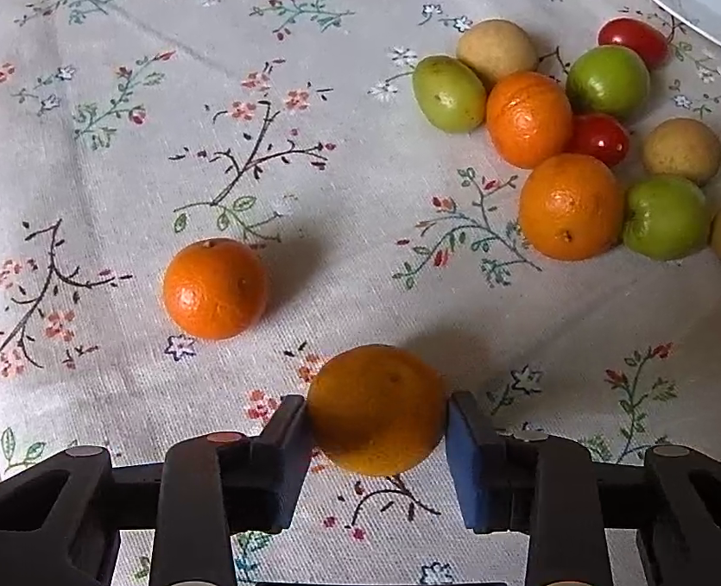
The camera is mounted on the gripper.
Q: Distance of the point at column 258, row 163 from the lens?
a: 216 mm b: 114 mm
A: a
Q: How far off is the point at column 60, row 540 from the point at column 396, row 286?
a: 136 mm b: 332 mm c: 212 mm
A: a
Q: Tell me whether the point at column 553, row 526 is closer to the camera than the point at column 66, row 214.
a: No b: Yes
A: b
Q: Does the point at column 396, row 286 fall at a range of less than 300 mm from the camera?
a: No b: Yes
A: b
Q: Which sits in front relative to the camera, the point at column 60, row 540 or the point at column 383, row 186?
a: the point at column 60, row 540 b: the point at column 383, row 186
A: a
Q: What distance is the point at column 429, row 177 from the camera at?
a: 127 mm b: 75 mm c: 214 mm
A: c
